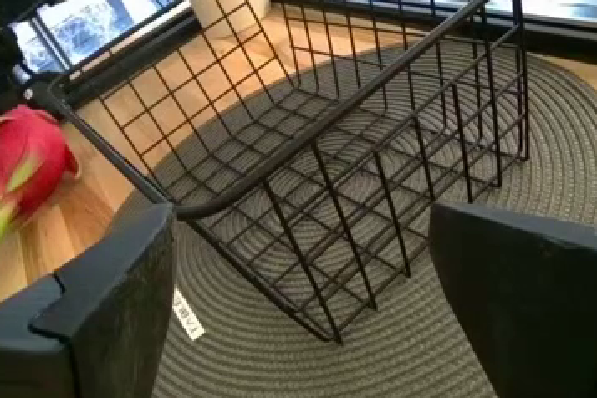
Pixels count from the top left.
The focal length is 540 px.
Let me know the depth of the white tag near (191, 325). 330 mm
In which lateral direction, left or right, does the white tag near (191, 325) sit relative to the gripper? left
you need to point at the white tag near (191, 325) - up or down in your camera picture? down
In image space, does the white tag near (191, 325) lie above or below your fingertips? below
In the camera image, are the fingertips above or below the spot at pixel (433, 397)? above
